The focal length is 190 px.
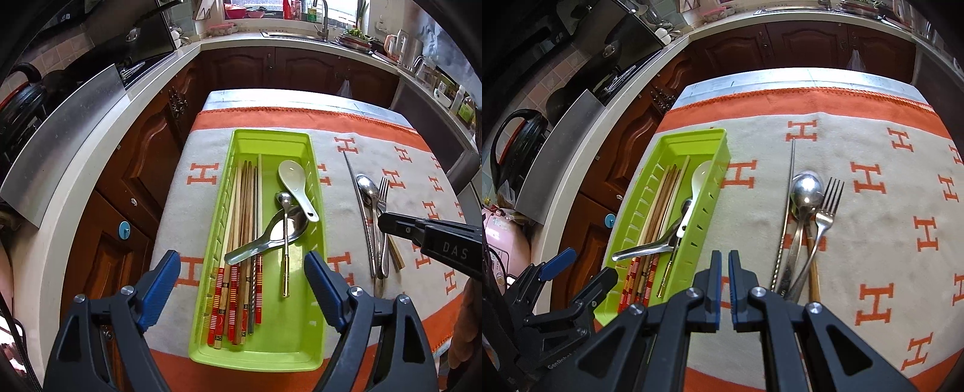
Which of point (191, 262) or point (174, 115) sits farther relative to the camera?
point (174, 115)

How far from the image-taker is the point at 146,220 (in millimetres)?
399

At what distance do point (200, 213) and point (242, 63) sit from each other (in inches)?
32.78

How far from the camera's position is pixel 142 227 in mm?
382

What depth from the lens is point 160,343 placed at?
0.156 m

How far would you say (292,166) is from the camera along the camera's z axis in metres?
0.263

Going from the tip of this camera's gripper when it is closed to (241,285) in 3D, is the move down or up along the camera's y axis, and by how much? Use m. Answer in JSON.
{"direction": "down", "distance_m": 0.050}

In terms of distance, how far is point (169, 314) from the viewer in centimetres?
17.6

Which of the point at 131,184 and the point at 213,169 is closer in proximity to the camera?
the point at 213,169

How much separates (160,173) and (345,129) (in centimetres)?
47.5

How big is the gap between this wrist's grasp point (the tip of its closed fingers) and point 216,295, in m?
0.085

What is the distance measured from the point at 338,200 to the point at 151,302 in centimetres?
25.7

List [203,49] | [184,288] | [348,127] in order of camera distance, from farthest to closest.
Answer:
[203,49], [348,127], [184,288]

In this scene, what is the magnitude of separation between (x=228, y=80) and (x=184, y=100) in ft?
1.197

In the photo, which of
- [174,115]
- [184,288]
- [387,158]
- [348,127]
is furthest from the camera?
[174,115]

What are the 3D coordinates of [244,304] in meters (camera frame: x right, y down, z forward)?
(0.005, 0.104, 0.174)

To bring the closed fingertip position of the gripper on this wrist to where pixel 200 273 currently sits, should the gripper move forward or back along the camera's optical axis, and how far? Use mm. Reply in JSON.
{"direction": "forward", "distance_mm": 72}

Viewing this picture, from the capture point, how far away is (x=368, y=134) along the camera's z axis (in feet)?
1.062

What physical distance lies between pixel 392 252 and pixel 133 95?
547 millimetres

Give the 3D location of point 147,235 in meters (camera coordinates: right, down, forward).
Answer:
(-0.223, 0.075, 0.402)

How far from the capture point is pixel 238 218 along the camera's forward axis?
0.738 ft

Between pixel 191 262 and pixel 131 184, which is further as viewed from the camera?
pixel 131 184

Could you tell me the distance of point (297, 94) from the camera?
0.425 m

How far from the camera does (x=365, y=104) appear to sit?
41.6 centimetres

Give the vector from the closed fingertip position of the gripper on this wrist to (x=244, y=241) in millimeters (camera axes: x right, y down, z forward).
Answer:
(6, 7, 78)

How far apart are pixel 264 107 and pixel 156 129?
28.4 centimetres

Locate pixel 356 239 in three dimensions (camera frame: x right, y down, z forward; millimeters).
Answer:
(155, 46, 209)
